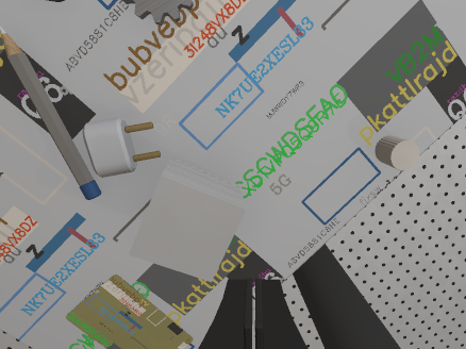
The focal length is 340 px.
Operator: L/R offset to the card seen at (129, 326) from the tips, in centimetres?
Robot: Should be 10.0 centimetres left.
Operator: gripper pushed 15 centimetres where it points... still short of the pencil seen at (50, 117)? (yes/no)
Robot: no
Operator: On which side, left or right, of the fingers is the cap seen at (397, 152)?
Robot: Should be right.
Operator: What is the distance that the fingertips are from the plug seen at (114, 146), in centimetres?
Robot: approx 13.5 centimetres
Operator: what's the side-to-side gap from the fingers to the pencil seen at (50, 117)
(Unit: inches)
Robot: Should be 5.0 inches left.
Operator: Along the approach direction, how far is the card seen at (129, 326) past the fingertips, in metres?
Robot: Something like 0.110 metres.
